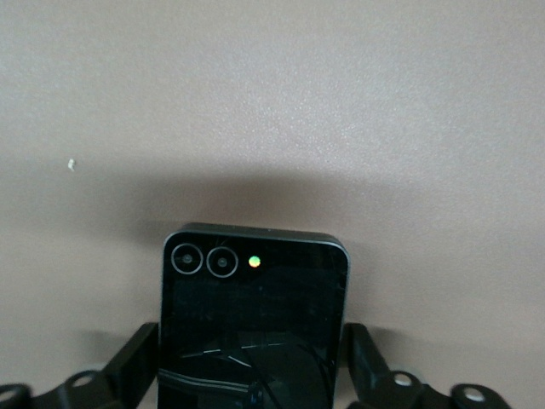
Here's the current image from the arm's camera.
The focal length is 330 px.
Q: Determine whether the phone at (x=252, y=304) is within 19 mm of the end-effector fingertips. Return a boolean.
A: false
